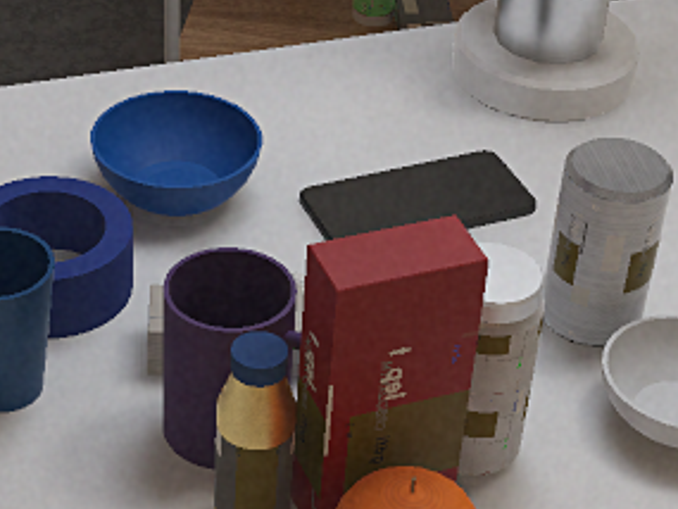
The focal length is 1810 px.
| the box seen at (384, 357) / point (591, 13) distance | 0.5 metres |
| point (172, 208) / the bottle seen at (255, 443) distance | 0.3 metres |
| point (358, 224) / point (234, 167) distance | 0.1 metres |
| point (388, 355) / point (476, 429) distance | 0.1 metres |
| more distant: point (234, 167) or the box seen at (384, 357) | Point (234, 167) |
